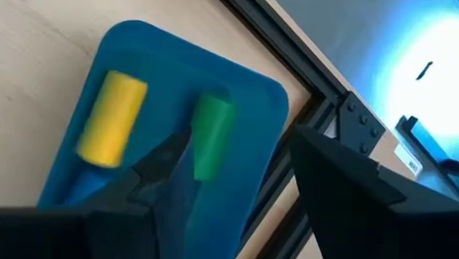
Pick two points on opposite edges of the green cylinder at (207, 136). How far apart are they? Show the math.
Actual span: about 6.4 cm
Edge pixels: (195, 180), (219, 97)
Apparent span = sqrt((219 - 195)^2 + (180 - 97)^2) = 86 px
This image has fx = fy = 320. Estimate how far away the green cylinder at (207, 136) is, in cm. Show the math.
Distance from the camera = focal length * actual span / apparent span = 320 * 6.4 / 86 = 23.8 cm
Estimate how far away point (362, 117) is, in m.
0.303
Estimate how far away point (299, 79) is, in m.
0.294
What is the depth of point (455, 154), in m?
1.754
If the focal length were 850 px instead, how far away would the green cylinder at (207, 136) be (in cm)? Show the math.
Distance from the camera = focal length * actual span / apparent span = 850 * 6.4 / 86 = 63.3 cm
